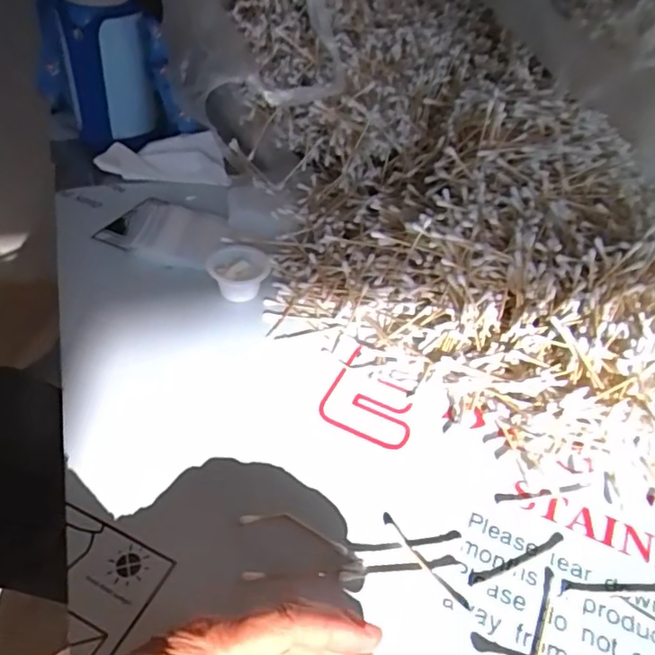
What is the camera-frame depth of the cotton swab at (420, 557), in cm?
35.5
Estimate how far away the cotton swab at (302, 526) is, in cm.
36.3
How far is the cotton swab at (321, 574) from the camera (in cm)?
34.2
